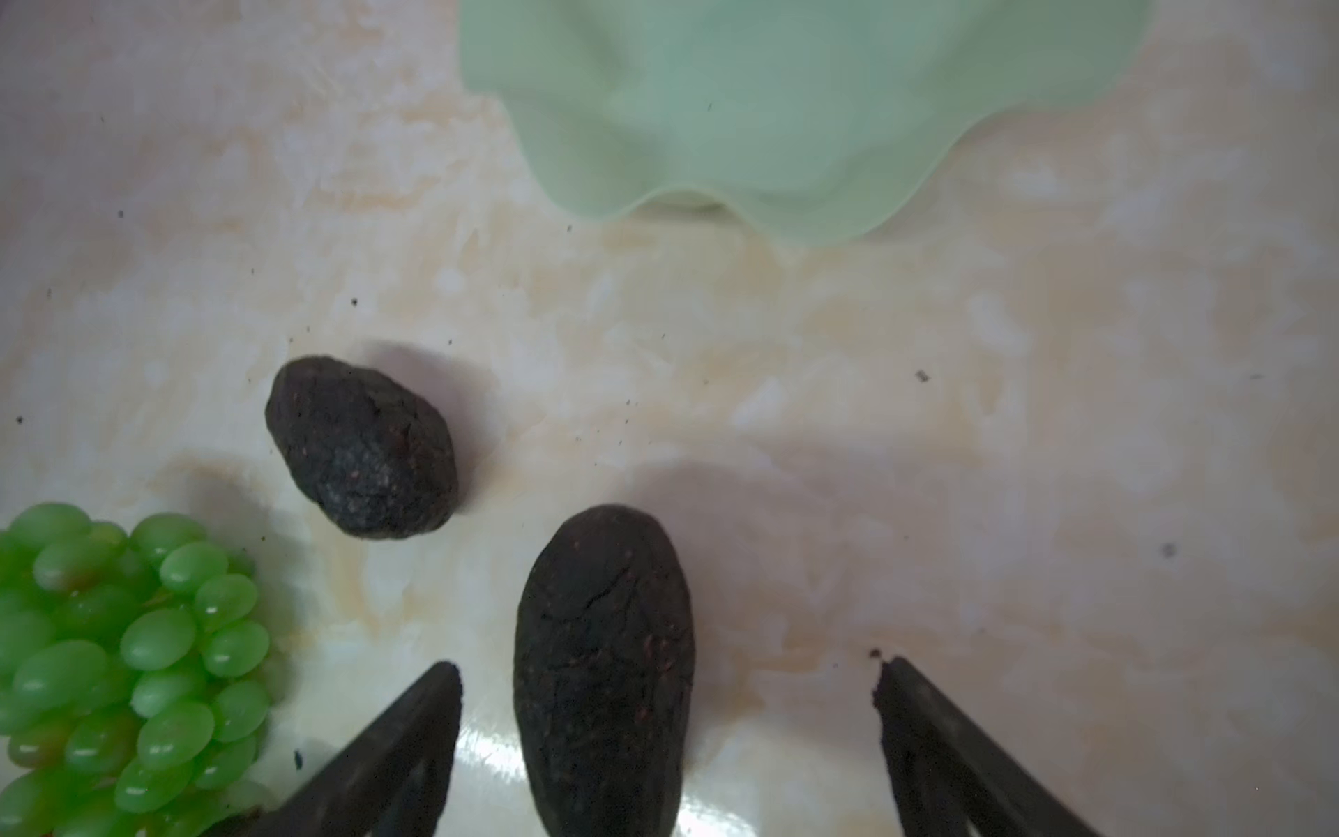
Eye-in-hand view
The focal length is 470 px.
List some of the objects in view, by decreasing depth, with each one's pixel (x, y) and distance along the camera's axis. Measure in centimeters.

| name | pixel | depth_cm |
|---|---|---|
| light green bowl | [814, 121] | 19.6 |
| black clay lump | [377, 459] | 15.5 |
| black clay lump | [604, 650] | 12.3 |

